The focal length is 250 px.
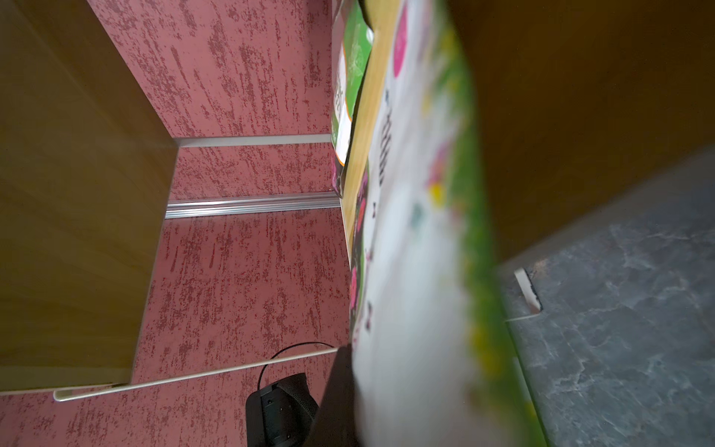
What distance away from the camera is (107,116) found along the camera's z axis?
0.552ft

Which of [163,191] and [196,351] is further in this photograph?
[196,351]

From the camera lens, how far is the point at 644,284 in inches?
5.91

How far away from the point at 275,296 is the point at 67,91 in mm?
532

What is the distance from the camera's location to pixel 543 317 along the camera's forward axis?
0.217 m

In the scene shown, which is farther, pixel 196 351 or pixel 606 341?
pixel 196 351

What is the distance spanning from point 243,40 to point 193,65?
0.302 ft

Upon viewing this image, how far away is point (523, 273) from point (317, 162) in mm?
506

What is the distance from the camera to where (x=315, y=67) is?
0.439 m

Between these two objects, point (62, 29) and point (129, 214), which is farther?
point (129, 214)

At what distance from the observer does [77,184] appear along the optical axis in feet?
0.481

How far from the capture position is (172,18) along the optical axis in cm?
34.9

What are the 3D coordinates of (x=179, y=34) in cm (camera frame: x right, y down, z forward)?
(-25.4, -25.1, 36.5)

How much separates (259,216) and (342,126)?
23.29 inches

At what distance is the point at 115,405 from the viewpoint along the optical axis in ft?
1.580

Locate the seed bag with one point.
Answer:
(417, 271)

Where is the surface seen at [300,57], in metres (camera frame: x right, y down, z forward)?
(-0.089, -0.252, 0.422)

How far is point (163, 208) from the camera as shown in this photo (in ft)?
0.738
